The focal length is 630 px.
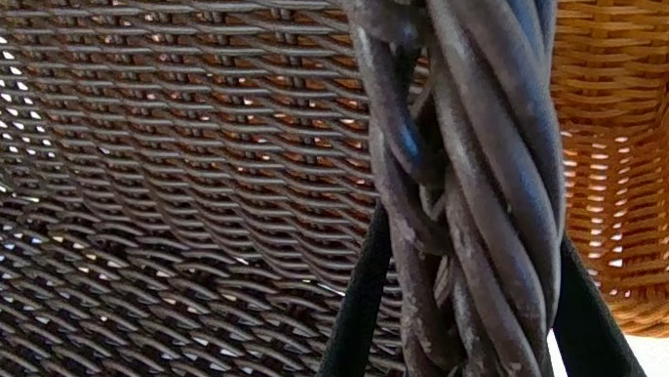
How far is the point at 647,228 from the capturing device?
205 mm

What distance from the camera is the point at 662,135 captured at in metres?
0.227

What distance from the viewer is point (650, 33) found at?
0.226 metres

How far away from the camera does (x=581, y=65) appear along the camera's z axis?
0.241m

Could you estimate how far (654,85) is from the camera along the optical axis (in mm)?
232

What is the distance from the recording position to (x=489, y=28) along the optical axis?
60 mm

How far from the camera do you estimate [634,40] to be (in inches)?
9.05

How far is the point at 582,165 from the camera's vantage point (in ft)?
0.774
